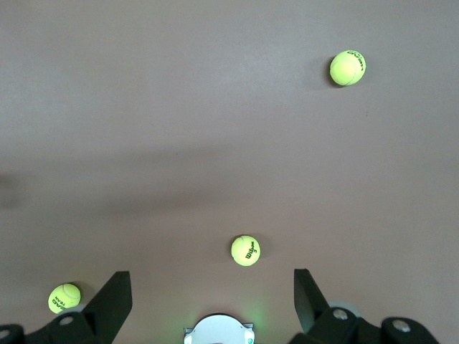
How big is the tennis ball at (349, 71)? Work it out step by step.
Actual size ~ 6.5 cm
Opposite edges: (340, 53), (355, 83)
Size in pixels = sqrt((355 - 340)**2 + (83 - 53)**2) = 34 px
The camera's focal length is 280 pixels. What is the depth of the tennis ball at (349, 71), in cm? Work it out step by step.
Distance from the camera = focal length * actual size / size in pixels = 280 * 6.5 / 34 = 53.5 cm
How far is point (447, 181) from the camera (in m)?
0.649
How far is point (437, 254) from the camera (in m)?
0.701
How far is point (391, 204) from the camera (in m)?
0.663
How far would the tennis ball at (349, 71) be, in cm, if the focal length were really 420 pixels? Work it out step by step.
Distance from the camera = focal length * actual size / size in pixels = 420 * 6.5 / 34 = 80.3 cm
